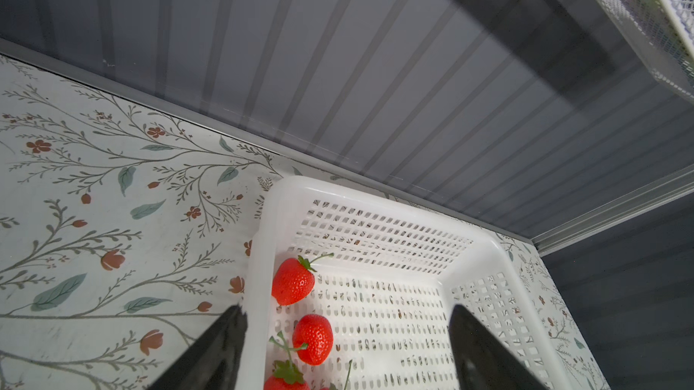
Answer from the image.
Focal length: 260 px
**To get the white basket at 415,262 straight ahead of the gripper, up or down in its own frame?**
down

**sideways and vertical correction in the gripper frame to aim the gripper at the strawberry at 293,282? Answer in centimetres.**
5.1 centimetres to the left and 11.8 centimetres down

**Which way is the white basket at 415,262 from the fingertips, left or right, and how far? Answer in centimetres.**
9.5 centimetres to the right

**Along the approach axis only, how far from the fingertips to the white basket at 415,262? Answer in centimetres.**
19.7 centimetres

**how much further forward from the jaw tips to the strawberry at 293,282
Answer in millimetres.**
118 millimetres

